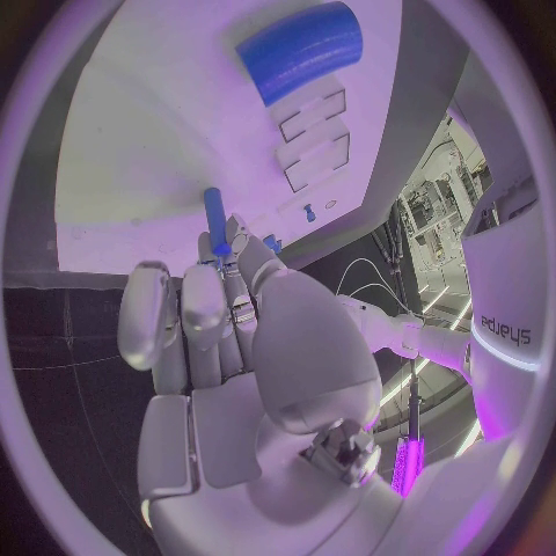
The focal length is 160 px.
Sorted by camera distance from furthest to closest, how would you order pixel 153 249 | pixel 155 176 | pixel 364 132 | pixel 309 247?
pixel 309 247, pixel 153 249, pixel 364 132, pixel 155 176

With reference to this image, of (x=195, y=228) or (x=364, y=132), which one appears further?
(x=195, y=228)

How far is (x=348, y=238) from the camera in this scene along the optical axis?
1.853 ft

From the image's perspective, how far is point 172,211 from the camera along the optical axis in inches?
5.54

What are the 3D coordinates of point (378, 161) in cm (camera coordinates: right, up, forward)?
(16.1, 14.2, 18.1)

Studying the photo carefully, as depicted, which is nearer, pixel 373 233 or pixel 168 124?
pixel 168 124

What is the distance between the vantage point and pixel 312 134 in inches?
4.22

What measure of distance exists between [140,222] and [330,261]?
0.750m

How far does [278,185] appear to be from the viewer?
17.3 cm

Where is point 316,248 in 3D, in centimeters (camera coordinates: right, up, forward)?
(15.4, 8.3, 53.0)

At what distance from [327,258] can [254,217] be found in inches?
24.05

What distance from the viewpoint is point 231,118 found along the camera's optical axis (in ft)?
0.287

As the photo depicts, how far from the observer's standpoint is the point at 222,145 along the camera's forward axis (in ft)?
0.343

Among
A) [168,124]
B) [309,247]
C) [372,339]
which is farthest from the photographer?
[309,247]

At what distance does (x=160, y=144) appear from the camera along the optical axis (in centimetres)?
7.9

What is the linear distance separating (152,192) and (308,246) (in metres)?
0.415

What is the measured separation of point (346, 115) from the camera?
105 millimetres

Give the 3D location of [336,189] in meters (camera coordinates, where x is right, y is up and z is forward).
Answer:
(0.100, 0.111, 0.218)

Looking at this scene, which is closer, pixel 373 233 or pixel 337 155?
pixel 337 155

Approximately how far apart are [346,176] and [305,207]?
0.075m

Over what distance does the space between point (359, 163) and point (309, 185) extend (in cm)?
8.0

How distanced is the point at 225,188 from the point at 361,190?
0.809 ft

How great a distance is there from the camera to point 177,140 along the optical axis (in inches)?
3.30
